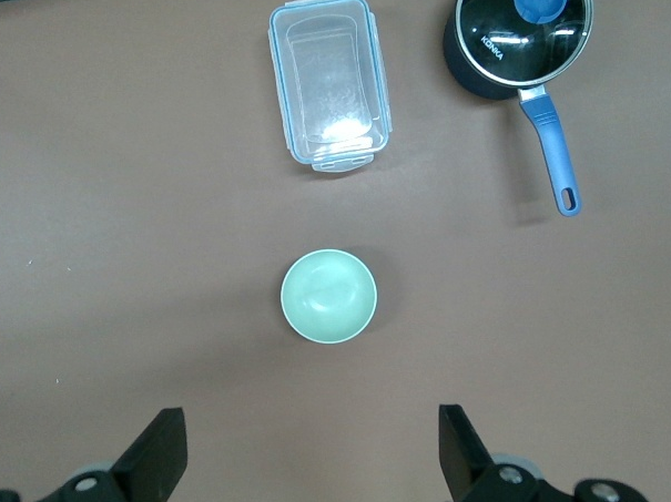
- Guess how far point x=386, y=12 is from the lens. Measure in centimetres. Number only.
= 61.6
- How far off is point x=386, y=12 from point x=338, y=326? Measure in centimetres. Number only.
= 45.7
- Depth of point x=395, y=369 from the viewer? Measure in centimetres. Number only.
= 65.5
- Camera-to-point x=468, y=192 range? Measure in centimetres. Number only.
= 63.5
- Checking: how far is point x=338, y=326 from my camera right now? Measure in centimetres. Number only.
= 62.5
- How far does point x=468, y=192 sit from point x=247, y=364? Measure in centimetres. Number only.
= 42.2
